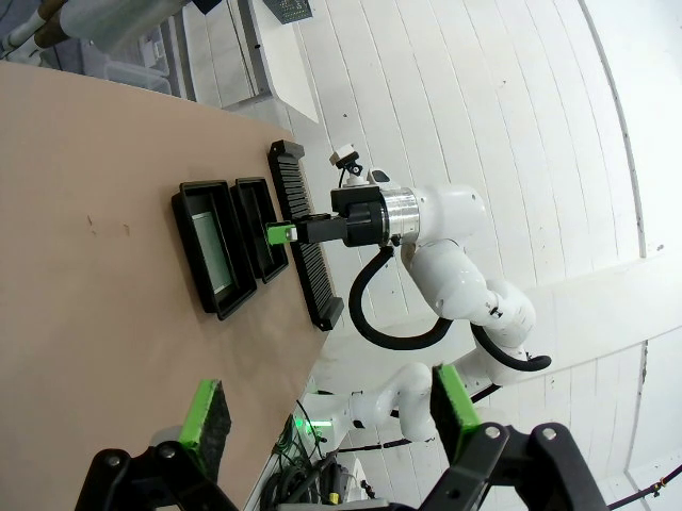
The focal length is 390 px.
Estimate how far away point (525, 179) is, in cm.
191.6
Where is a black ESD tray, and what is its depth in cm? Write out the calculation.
Position in the image: (203, 204)
Endpoints: (195, 183), (234, 310)
Apparent size = √((234 − 195)² + (310 − 183)²) = 133 px
Actual size ≈ 18.8 cm
Depth = focal length × actual size / apparent size = 390 × 18.8 / 133 = 55.1 cm
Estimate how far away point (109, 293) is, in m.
0.338
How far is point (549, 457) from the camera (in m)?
0.081
